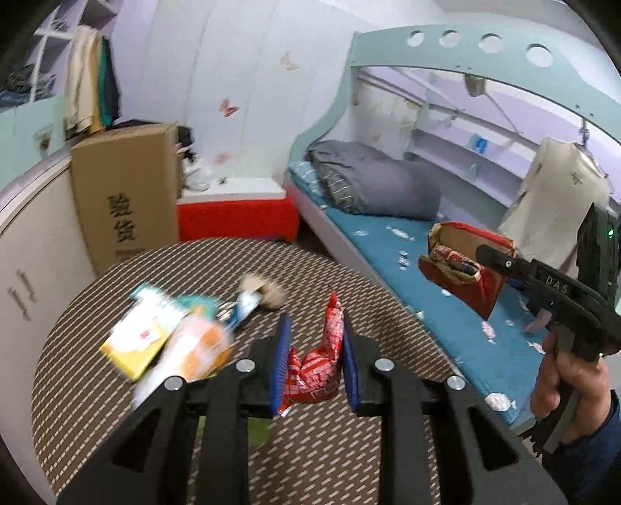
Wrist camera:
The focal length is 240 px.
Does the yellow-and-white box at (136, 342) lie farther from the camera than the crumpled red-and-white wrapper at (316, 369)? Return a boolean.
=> True
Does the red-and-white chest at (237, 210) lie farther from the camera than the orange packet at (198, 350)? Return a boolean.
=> True
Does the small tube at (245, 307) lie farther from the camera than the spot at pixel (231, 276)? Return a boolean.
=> False
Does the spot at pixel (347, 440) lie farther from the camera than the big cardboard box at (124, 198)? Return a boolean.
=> False
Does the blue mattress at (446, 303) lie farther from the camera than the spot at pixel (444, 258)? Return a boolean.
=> True
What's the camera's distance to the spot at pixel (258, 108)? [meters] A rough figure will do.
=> Approx. 1.33 m.
